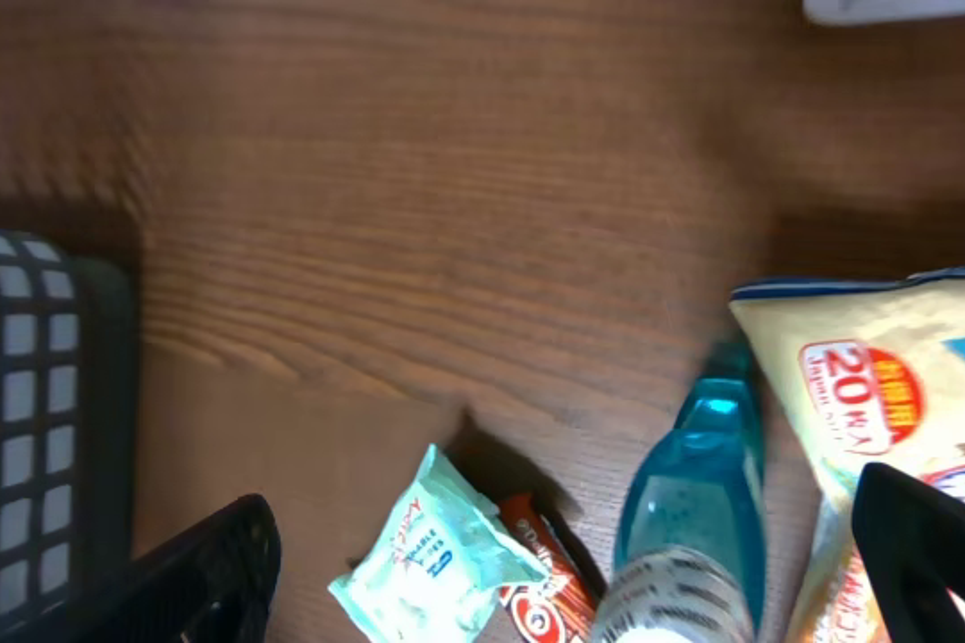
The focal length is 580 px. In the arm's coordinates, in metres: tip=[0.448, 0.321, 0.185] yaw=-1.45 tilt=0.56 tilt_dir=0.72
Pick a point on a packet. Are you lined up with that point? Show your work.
Packet: at (939, 372)
Going straight down, the gripper lands at: (678, 406)
Gap right in the picture ≈ 0.087 m
Gap up in the picture ≈ 0.022 m
Picture right, in the arm's axes = (cos(yaw), sin(yaw)) = (cos(-1.45), sin(-1.45)) = (0.121, -0.993)
Picture up, in the arm's axes = (-sin(yaw), cos(yaw)) = (0.993, 0.121)
Move = gap right × picture right + gap up × picture up = 0.087 × (0.121, -0.993) + 0.022 × (0.993, 0.121) = (0.032, -0.084) m
Goal = tip + move = (0.448, 0.321) + (0.032, -0.084) = (0.480, 0.237) m
Distance to move = √(0.032² + (-0.084)²) = 0.090 m
Lined up (within 0.02 m)? 0.090 ≥ 0.02, so no
